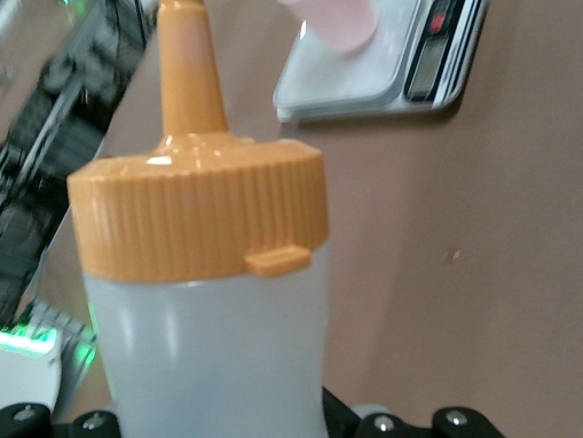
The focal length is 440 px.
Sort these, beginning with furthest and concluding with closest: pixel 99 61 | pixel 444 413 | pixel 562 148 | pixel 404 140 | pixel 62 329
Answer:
pixel 99 61, pixel 62 329, pixel 404 140, pixel 562 148, pixel 444 413

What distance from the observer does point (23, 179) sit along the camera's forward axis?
1.273 m

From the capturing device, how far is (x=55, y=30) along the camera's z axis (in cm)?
142.5

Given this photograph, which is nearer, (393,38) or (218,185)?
(218,185)

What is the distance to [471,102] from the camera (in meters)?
0.376

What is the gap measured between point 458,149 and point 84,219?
0.334 meters

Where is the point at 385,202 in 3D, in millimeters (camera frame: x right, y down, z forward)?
(81, -14, 383)

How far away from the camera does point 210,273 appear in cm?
8.2

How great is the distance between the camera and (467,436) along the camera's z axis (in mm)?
100

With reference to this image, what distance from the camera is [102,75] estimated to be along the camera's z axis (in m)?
1.444

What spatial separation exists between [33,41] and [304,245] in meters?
1.831

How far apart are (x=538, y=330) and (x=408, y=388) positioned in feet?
0.302

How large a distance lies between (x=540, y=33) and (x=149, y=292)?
40.3 centimetres

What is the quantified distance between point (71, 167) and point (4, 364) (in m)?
1.043

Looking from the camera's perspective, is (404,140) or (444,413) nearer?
(444,413)

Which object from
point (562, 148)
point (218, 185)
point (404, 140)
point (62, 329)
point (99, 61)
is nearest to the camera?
point (218, 185)

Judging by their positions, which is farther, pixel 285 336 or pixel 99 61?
pixel 99 61

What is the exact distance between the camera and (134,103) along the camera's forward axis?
78.1cm

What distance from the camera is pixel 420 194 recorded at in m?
0.366

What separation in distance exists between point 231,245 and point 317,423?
56mm

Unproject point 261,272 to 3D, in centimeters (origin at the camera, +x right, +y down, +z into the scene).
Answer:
(-0.6, 1.0, 8.3)

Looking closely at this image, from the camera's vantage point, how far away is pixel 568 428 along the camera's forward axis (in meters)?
0.246

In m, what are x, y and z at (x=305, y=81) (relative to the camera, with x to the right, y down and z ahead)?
(0.014, -0.142, 0.459)
